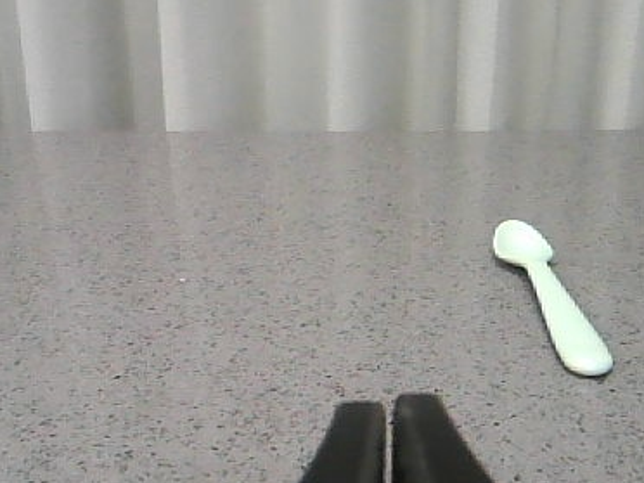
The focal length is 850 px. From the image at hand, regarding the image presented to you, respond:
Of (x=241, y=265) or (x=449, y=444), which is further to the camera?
(x=241, y=265)

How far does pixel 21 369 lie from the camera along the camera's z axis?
1.274ft

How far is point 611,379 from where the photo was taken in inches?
14.38

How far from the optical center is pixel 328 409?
1.149 ft

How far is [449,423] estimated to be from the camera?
0.108 metres

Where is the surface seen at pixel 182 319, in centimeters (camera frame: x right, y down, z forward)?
(-6.8, 3.8, 42.9)

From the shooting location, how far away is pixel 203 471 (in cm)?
31.5

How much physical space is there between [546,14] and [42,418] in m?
0.585

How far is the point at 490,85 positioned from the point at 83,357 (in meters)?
0.474

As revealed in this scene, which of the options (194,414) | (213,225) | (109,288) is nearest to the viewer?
(194,414)

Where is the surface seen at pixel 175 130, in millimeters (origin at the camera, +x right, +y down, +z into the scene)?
(-128, -98, 770)

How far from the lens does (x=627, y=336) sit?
1.315 feet

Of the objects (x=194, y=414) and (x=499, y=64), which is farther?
(x=499, y=64)

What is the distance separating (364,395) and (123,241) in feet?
0.739

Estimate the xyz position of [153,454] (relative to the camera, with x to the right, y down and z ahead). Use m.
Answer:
(-0.062, 0.079, 0.327)

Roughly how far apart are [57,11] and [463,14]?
347 mm

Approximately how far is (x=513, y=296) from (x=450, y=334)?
2.19 inches

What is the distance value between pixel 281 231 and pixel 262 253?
0.037m

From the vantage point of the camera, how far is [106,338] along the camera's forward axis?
413mm

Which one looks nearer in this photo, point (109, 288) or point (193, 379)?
point (193, 379)

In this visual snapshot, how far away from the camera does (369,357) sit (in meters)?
0.388

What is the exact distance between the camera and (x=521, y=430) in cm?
33.2

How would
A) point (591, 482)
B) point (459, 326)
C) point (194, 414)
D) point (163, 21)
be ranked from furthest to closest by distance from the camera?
point (163, 21)
point (459, 326)
point (194, 414)
point (591, 482)
